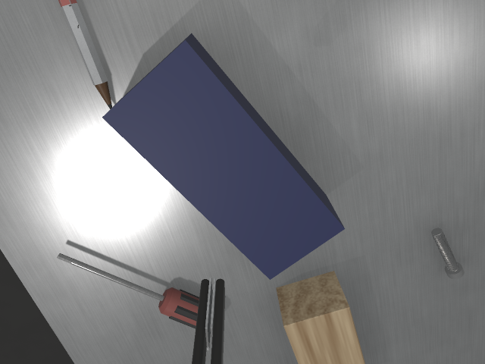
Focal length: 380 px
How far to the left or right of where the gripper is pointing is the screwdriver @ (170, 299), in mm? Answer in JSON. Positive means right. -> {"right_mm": -41}
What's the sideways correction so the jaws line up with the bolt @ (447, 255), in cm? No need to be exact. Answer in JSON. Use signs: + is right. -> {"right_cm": 17}
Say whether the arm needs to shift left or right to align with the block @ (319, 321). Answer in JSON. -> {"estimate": "right"}
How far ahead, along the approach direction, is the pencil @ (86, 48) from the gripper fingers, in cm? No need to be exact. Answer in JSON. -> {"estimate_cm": 12}
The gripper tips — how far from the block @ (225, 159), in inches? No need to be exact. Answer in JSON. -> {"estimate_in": 3}
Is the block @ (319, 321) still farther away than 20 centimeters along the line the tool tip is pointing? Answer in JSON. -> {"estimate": false}
